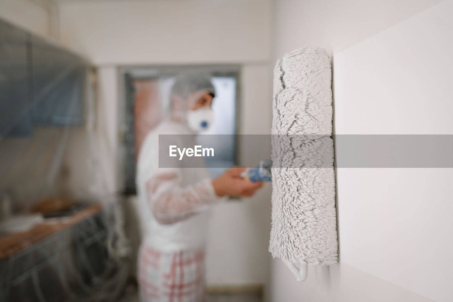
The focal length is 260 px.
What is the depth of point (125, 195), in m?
1.38
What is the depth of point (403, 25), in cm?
46.4
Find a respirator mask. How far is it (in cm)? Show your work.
Pixel: (200, 119)
Opposite edges: (187, 125), (212, 112)
Size in pixels = sqrt((212 - 187)**2 + (125 - 112)**2) = 28 px
Actual size ~ 11.0 cm
Distance = focal length * actual size / size in pixels = 260 * 11.0 / 28 = 102.1 cm
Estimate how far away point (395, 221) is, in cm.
49.3
